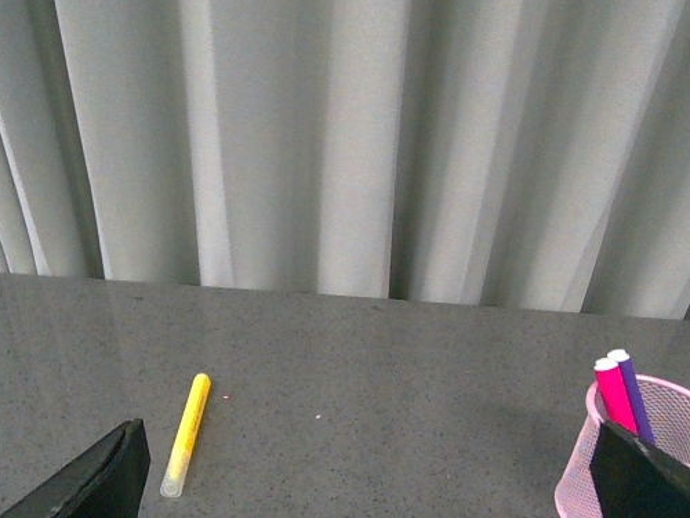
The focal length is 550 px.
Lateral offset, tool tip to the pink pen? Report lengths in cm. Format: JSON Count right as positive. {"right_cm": 17.8}
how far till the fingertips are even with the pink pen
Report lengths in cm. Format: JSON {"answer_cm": 20.4}
